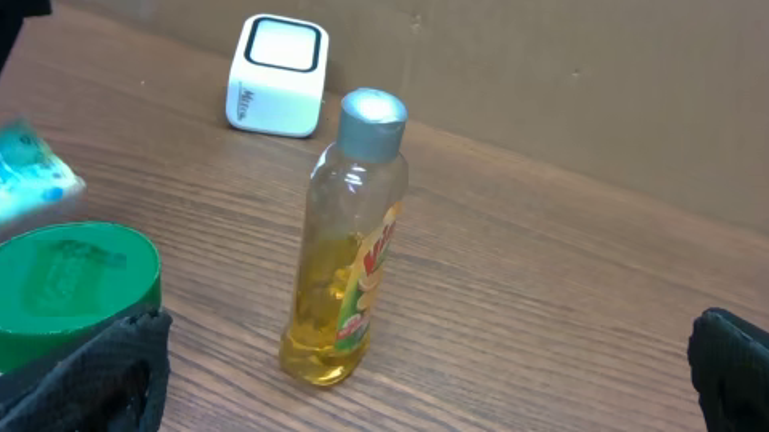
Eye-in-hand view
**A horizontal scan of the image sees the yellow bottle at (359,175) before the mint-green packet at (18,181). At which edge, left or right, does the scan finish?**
Left

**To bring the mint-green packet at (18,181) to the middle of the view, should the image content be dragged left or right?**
Right

